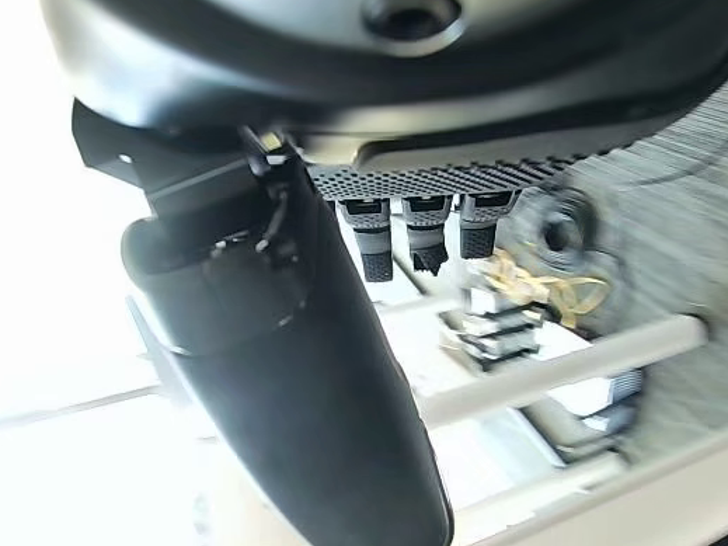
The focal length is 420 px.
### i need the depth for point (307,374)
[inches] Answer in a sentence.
From the viewpoint of this photo, point (307,374) is 2.8 in away.

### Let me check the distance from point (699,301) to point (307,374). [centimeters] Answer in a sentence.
The straight-line distance between point (699,301) and point (307,374) is 95.1 cm.

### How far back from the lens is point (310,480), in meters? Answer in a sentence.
The range from the camera to point (310,480) is 0.078 m.

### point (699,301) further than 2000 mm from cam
nope

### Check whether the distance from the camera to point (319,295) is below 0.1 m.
yep

